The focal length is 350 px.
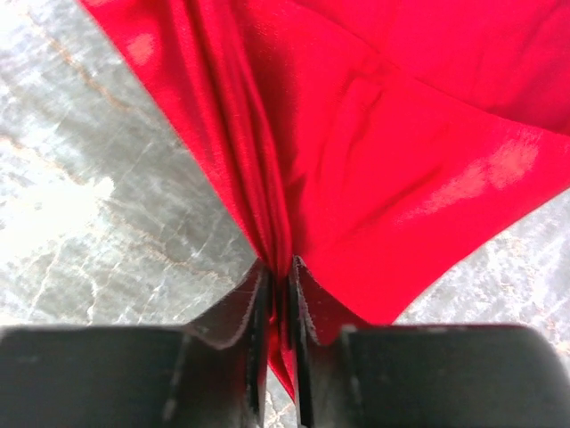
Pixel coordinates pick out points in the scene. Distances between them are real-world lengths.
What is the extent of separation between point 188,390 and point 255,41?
115 mm

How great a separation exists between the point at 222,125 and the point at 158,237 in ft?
0.168

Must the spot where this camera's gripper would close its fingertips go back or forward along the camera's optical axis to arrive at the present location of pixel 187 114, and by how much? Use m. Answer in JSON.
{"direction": "back", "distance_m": 0.030}

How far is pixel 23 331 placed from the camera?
0.035 meters

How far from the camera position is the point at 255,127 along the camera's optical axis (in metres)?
0.129

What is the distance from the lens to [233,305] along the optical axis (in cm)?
9.2

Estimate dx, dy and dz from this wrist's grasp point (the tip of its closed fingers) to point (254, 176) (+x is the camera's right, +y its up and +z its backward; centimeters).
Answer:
(-0.9, 3.5, 1.9)

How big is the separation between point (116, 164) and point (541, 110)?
203 millimetres

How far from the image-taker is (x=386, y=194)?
0.535 ft

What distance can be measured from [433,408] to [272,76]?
0.120 m

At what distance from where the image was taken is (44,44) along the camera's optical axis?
0.103 m

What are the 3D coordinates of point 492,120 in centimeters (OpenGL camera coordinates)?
(10.2, 4.6, -16.8)

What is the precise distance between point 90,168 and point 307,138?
0.263 feet

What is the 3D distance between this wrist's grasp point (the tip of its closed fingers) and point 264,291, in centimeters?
3.3

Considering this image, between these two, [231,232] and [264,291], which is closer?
[264,291]

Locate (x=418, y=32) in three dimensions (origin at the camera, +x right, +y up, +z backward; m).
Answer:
(0.055, 0.074, -0.141)

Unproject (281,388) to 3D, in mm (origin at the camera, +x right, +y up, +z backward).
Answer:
(-1, -98, -195)

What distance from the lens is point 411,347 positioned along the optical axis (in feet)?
0.109

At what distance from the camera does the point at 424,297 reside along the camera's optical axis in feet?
0.687

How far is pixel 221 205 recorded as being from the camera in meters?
0.142

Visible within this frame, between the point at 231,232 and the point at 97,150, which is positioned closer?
the point at 97,150

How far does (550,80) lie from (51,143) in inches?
8.78

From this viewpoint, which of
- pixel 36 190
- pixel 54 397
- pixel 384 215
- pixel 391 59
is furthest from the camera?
pixel 384 215

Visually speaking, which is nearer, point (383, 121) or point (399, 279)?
point (383, 121)

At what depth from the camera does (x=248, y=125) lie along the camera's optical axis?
0.127 meters

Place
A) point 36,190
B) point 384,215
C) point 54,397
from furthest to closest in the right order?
point 384,215 > point 36,190 > point 54,397

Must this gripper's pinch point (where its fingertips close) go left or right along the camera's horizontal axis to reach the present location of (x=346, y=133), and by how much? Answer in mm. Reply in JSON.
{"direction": "right", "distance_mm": 28}
